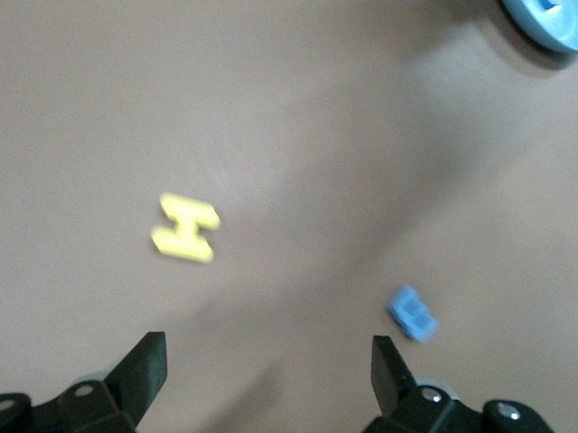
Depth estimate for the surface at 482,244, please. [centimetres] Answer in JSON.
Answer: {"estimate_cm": 31.3}
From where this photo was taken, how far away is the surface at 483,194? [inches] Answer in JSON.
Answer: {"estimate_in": 12.8}
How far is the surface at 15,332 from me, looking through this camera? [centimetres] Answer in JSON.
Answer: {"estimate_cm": 17.2}
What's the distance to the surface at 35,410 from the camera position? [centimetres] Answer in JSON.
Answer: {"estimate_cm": 10.2}
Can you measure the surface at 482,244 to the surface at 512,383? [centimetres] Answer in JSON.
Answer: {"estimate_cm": 12.2}
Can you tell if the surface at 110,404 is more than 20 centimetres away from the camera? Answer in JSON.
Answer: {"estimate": false}
